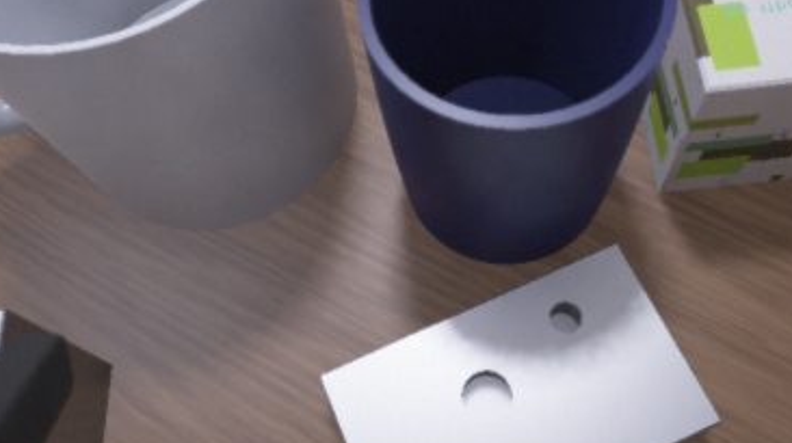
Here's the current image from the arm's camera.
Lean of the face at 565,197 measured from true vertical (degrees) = 2
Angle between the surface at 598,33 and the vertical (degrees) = 2
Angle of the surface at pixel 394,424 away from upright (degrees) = 90
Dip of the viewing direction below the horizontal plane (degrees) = 67
